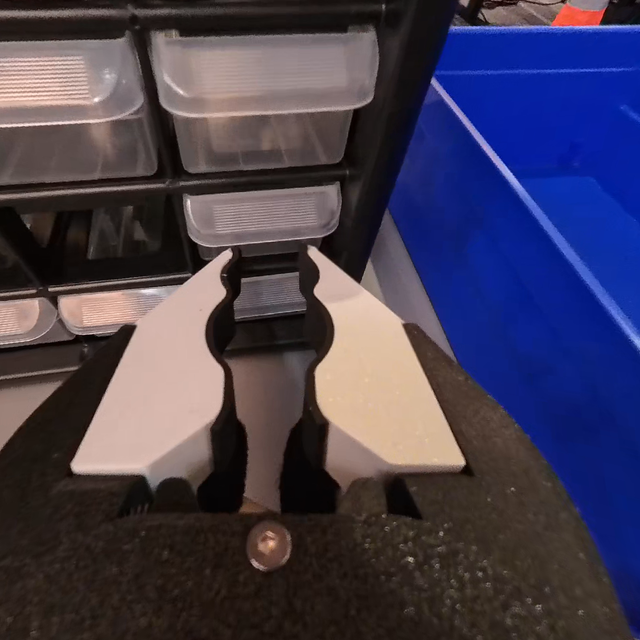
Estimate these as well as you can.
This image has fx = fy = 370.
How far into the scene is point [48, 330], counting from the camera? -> 15.8 cm
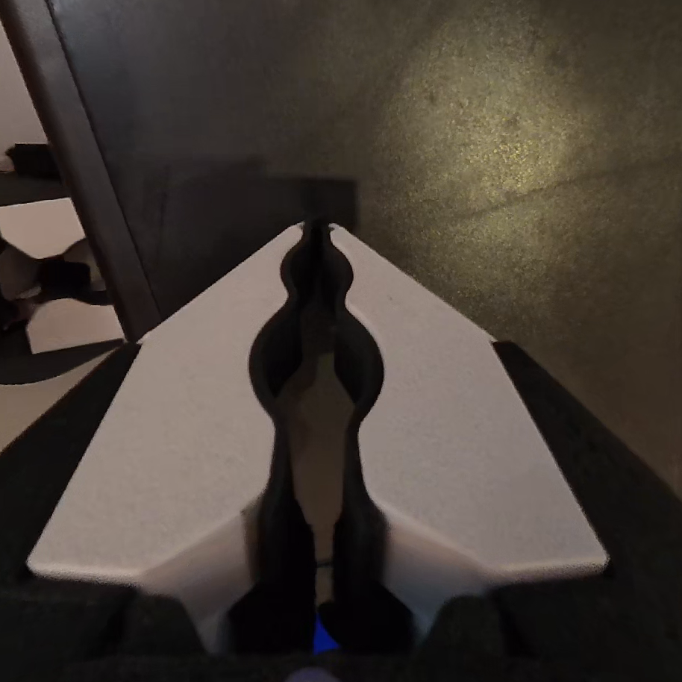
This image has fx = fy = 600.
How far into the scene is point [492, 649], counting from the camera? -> 6.0 cm
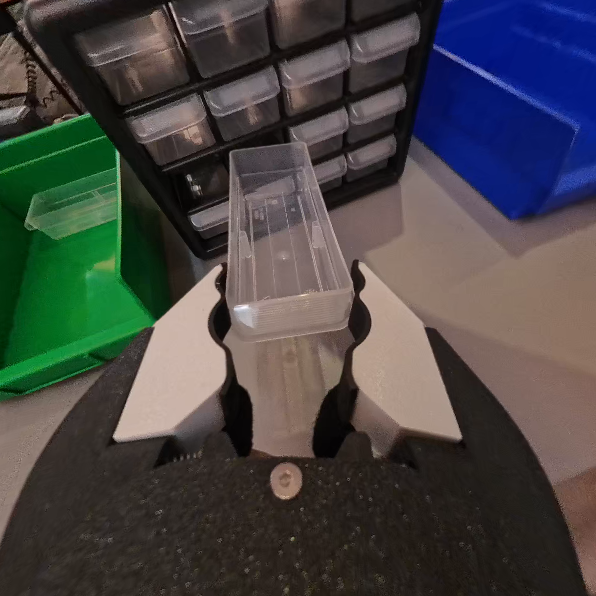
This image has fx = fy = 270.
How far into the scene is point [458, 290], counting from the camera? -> 25.8 cm
